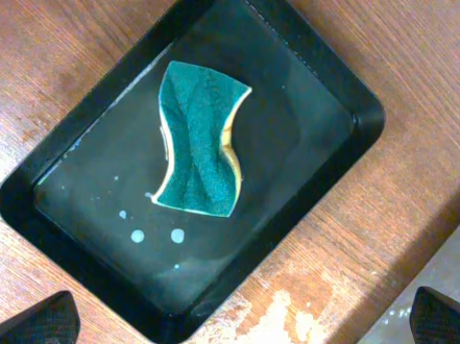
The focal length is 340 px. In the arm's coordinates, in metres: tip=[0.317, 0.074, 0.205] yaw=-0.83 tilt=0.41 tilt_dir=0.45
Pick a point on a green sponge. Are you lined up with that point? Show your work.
Green sponge: at (199, 141)
Going straight down, the gripper lands at: (218, 215)
Gap right in the image ≈ -0.015 m
Gap up in the image ≈ 0.060 m
Image right, in the arm's axes = (cos(yaw), sin(yaw)) = (cos(-0.83), sin(-0.83)) = (0.675, -0.738)
Image up, in the arm's axes = (-sin(yaw), cos(yaw)) = (0.738, 0.675)
Move = gap right * image right + gap up * image up = -0.015 * (0.675, -0.738) + 0.060 * (0.738, 0.675) = (0.034, 0.052) m
New position = tip + move = (0.317, 0.074) + (0.034, 0.052) = (0.351, 0.126) m
Length of the move = sqrt(0.034^2 + 0.052^2) = 0.062 m
Lined up (within 0.02 m)? 0.062 >= 0.02, so no
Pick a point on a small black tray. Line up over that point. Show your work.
Small black tray: at (49, 225)
Going straight down, the gripper lands at: (218, 215)
Gap right in the image ≈ -0.142 m
Gap up in the image ≈ -0.011 m
Image right, in the arm's axes = (cos(yaw), sin(yaw)) = (cos(-0.83), sin(-0.83)) = (0.675, -0.738)
Image up, in the arm's axes = (-sin(yaw), cos(yaw)) = (0.738, 0.675)
Move = gap right * image right + gap up * image up = -0.142 * (0.675, -0.738) + (-0.011) * (0.738, 0.675) = (-0.104, 0.097) m
New position = tip + move = (0.317, 0.074) + (-0.104, 0.097) = (0.213, 0.171) m
Length of the move = sqrt((-0.104)^2 + 0.097^2) = 0.142 m
Lined up to begin with (within 0.02 m)? 0.142 >= 0.02, so no
